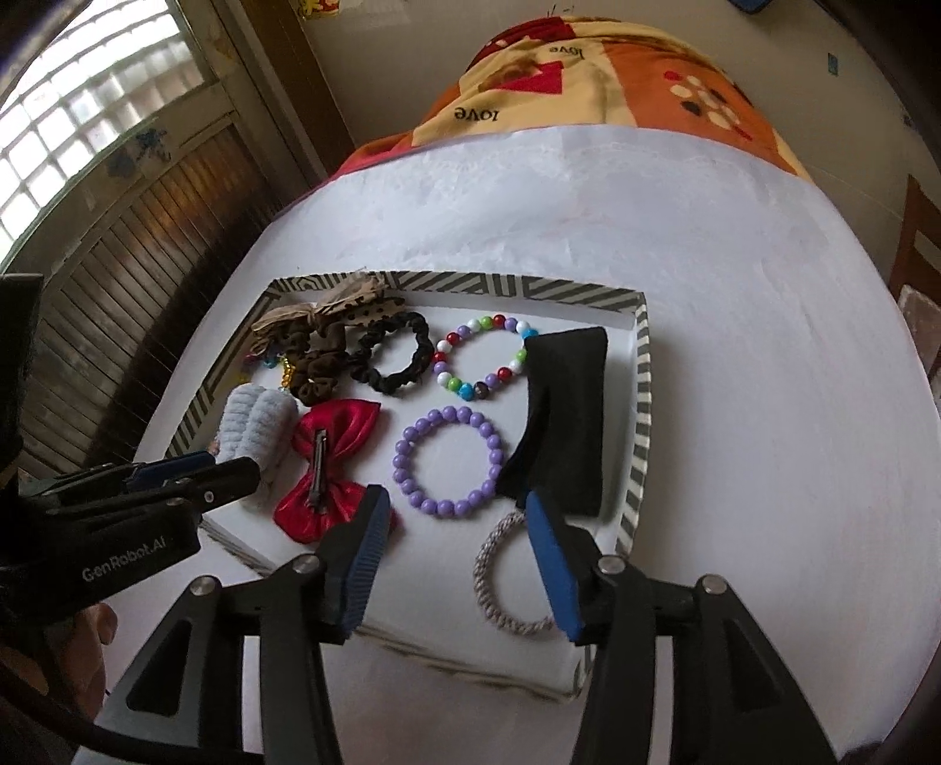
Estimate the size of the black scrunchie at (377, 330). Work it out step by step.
True size ≈ 6.2 cm
Edge pixels: (372, 387), (418, 313)
Apparent size = √((418 − 372)² + (387 − 313)²) = 87 px
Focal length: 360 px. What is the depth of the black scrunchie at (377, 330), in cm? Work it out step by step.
Depth = focal length × true size ÷ apparent size = 360 × 6.2 ÷ 87 = 25.7 cm
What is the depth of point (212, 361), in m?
0.330
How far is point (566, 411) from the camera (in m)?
0.175
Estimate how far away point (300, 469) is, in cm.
23.1
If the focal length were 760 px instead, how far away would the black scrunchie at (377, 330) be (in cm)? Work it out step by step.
Depth = focal length × true size ÷ apparent size = 760 × 6.2 ÷ 87 = 54.2 cm
